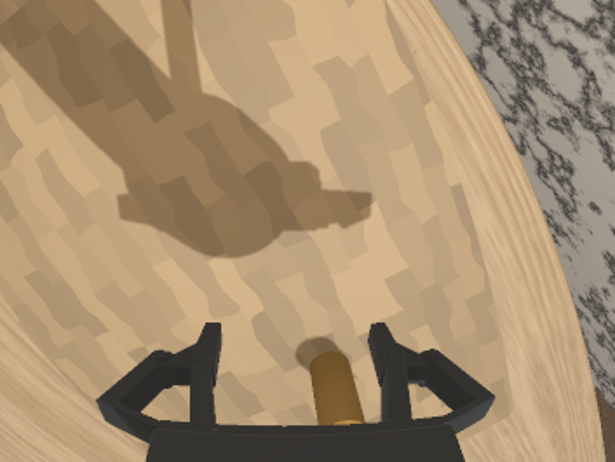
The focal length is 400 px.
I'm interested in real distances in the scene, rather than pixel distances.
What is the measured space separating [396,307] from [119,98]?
0.214m

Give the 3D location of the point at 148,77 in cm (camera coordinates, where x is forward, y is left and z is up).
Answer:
(19.0, 8.3, 8.1)

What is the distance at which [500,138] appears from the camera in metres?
0.226

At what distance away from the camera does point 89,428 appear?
0.289m

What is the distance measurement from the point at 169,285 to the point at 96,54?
0.143 metres

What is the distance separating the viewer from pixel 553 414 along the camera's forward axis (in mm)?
352

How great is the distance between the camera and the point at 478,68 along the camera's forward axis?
65.0 centimetres

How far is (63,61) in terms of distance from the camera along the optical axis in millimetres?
179

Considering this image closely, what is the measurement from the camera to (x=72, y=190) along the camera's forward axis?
0.682 feet

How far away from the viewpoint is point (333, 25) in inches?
7.49

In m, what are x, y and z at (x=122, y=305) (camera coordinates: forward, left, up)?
(0.241, 0.120, -0.050)

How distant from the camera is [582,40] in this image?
34.7 centimetres

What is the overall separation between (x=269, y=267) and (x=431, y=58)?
154 mm

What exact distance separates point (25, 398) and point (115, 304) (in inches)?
6.33

